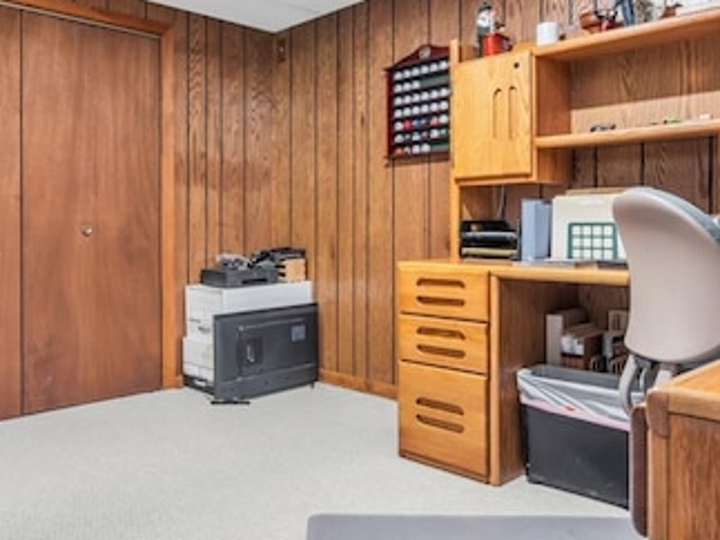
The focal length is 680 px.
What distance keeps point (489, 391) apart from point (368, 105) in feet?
6.59

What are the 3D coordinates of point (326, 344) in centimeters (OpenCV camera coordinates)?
(-23, 47, 433)

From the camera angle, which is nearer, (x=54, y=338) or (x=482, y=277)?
(x=482, y=277)

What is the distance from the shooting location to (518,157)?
300 cm

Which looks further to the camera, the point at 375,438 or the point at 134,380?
the point at 134,380

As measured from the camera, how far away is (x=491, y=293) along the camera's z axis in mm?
2680

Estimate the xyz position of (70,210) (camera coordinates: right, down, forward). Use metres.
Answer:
(-1.59, -0.33, 3.58)

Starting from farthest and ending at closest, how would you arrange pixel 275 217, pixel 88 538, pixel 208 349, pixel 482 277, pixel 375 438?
pixel 275 217
pixel 208 349
pixel 375 438
pixel 482 277
pixel 88 538

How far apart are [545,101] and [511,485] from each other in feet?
5.22

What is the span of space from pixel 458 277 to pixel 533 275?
12.5 inches

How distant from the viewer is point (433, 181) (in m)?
3.77

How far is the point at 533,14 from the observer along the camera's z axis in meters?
3.30

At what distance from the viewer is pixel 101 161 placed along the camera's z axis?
12.1ft

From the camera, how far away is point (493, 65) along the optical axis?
304 centimetres

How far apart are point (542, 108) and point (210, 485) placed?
6.81 feet

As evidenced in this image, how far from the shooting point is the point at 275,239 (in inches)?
182

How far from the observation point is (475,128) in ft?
10.2

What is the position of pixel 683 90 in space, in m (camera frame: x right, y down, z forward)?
(1.29, -0.73, 2.88)

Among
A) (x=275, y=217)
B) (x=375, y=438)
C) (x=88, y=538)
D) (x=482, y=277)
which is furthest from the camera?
(x=275, y=217)

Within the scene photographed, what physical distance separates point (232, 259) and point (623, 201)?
2.72m

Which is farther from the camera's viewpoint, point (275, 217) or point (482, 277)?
point (275, 217)

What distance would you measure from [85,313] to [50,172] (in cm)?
80

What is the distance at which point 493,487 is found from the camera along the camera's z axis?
105 inches
